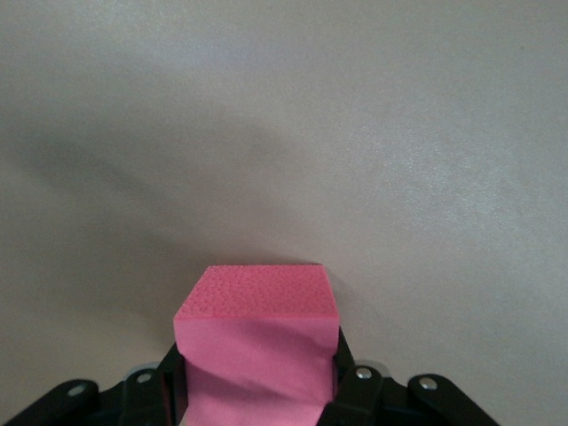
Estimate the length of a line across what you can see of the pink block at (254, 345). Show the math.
Physical size ≈ 5.9 cm
Edges: (177, 345), (336, 345)
Apparent size = 336 − 177 = 159 px
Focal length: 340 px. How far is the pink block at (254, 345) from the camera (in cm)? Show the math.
Distance from the camera = focal length × physical size / apparent size = 340 × 5.9 / 159 = 12.6 cm
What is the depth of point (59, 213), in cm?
17.5
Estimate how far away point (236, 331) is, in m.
0.12
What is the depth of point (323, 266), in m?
0.18
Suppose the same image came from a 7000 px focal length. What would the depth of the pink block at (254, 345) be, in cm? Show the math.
Distance from the camera = focal length × physical size / apparent size = 7000 × 5.9 / 159 = 259.7 cm
